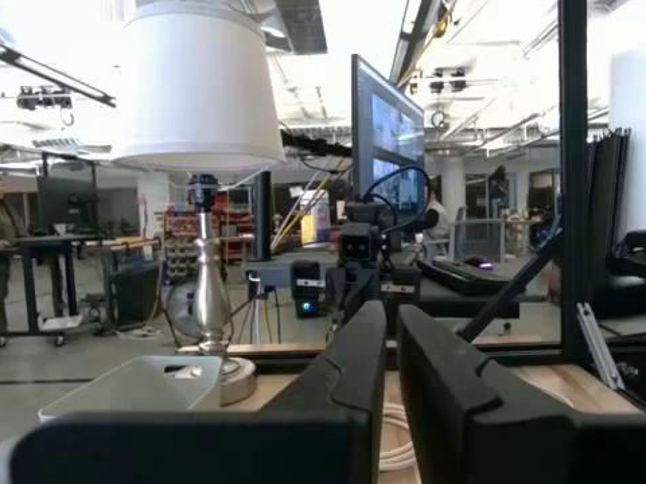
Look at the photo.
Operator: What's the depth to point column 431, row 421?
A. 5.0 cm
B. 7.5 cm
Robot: B. 7.5 cm
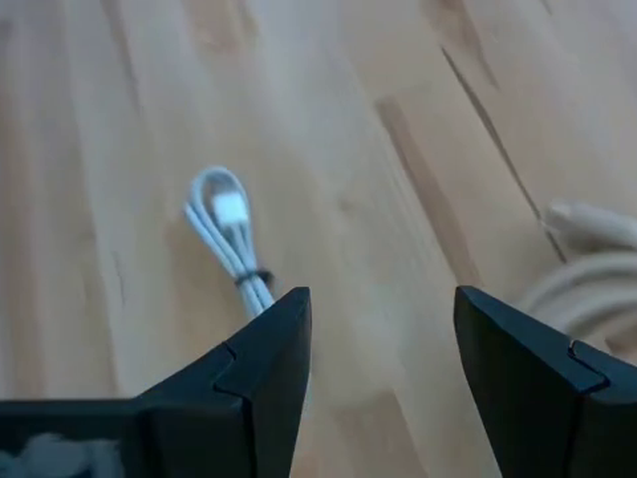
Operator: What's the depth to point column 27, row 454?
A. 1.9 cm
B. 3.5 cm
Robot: B. 3.5 cm
